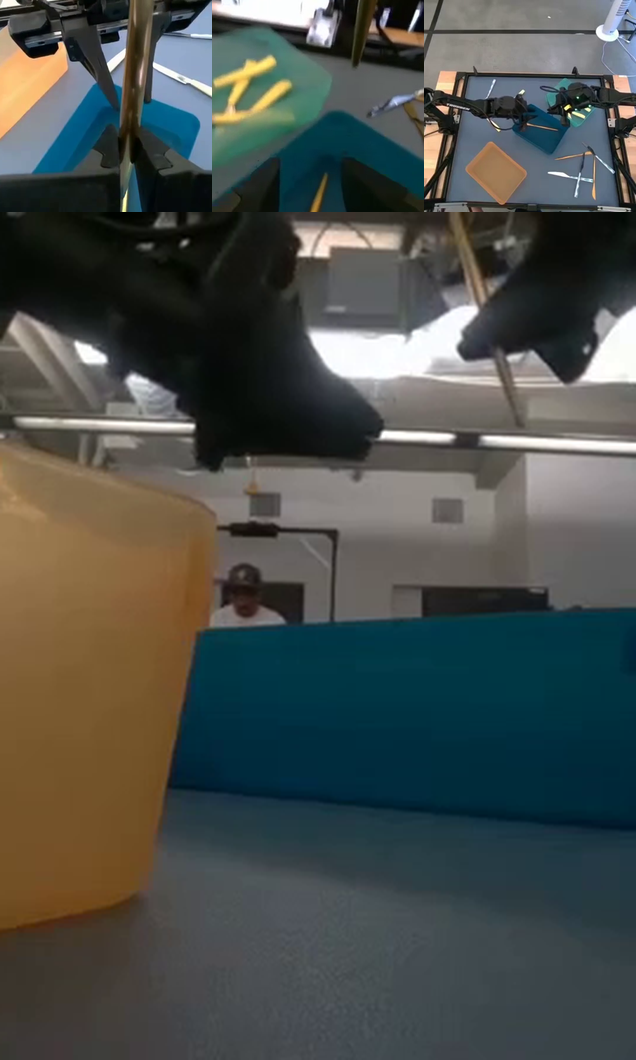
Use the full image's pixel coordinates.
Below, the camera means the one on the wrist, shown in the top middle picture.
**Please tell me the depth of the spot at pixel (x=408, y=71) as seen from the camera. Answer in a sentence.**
The spot at pixel (x=408, y=71) has a depth from the camera of 52.4 cm.

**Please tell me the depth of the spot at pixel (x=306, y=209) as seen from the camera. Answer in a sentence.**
The spot at pixel (x=306, y=209) has a depth from the camera of 27.4 cm.

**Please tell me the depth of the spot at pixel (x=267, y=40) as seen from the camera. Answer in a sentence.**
The spot at pixel (x=267, y=40) has a depth from the camera of 44.6 cm.

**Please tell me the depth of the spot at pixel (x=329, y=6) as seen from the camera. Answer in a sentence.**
The spot at pixel (x=329, y=6) has a depth from the camera of 65.2 cm.

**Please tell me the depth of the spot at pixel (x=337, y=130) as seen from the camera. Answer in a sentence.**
The spot at pixel (x=337, y=130) has a depth from the camera of 31.7 cm.

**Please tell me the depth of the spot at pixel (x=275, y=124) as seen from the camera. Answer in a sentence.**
The spot at pixel (x=275, y=124) has a depth from the camera of 35.0 cm.

